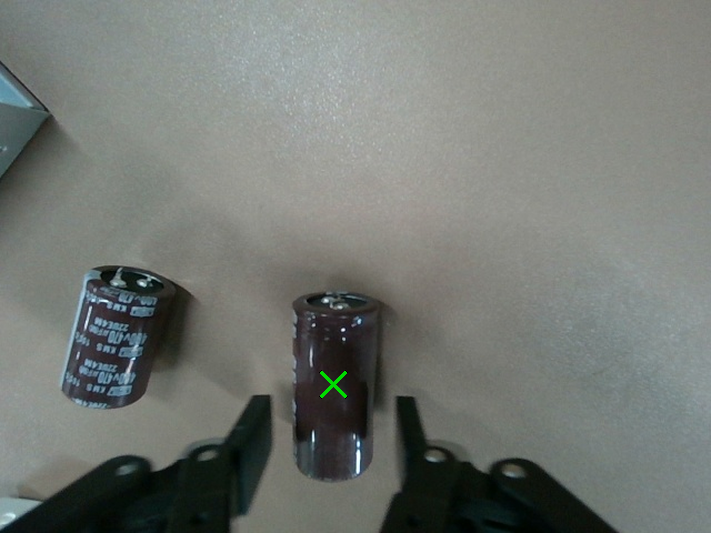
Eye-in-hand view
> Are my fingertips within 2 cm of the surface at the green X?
no
